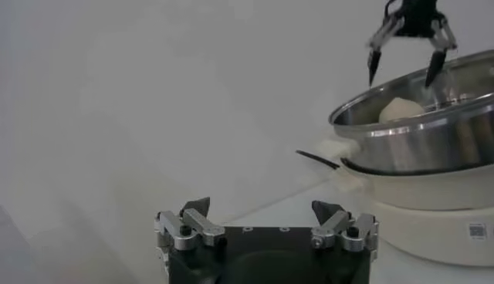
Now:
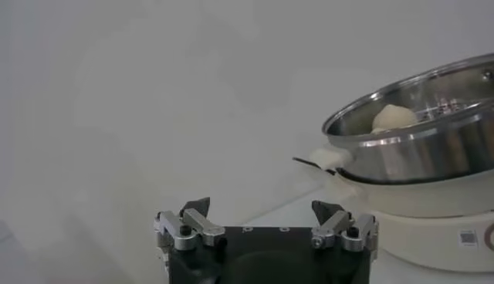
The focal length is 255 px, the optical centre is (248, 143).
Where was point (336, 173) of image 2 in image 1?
[340, 166]
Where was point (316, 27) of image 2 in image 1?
[324, 19]
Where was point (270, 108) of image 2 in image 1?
[275, 100]
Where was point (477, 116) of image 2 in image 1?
[489, 107]
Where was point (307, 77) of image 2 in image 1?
[314, 70]
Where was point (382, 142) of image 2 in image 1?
[390, 132]
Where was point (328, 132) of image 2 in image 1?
[335, 122]
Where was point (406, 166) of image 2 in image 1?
[414, 157]
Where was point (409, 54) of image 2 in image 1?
[418, 49]
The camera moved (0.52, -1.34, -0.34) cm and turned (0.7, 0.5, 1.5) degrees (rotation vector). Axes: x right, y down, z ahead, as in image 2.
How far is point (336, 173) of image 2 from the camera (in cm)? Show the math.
Same point in image 1: (340, 166)
Lens distortion: small
With the camera's turn undone = (340, 166) rotated by (-0.7, -0.5, -1.5) degrees = (338, 167)
Parallax in y = 167 - 173 = -6 px, too small to triangulate
Depth by eye ≈ 43.8 cm
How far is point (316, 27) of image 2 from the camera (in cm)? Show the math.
Same point in image 1: (324, 19)
Lens distortion: small
With the camera's turn undone = (324, 19) rotated by (-0.7, -0.5, -1.5) degrees = (318, 21)
Parallax in y = 21 - 27 = -6 px, too small to triangulate
Depth by eye ≈ 63.9 cm
